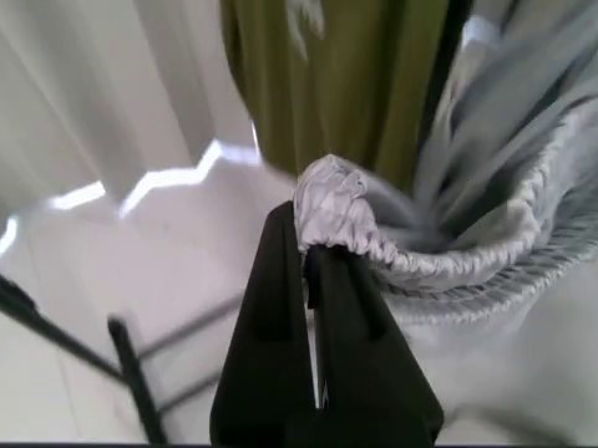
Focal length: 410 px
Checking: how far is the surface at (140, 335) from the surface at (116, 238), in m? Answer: 0.327 m.
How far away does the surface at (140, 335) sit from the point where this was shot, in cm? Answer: 99.1 cm.
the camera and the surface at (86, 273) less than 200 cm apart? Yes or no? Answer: Yes.
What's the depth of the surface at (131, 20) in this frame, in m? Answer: 0.919 m.
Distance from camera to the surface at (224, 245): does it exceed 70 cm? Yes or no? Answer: Yes.
